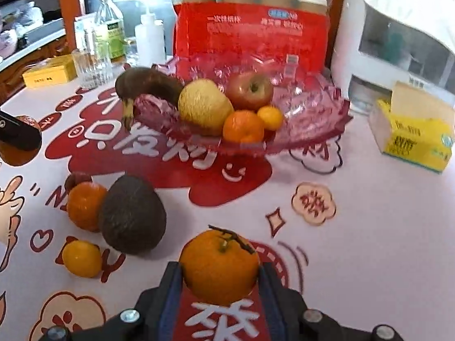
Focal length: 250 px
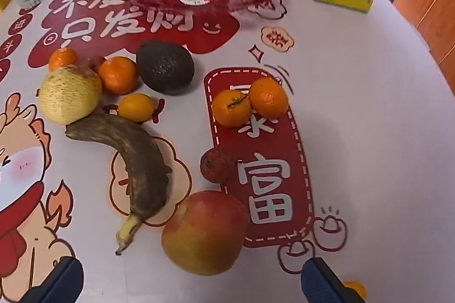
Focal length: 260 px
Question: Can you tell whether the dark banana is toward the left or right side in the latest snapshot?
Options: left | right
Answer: left

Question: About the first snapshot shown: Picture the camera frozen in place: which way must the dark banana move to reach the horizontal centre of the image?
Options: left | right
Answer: right

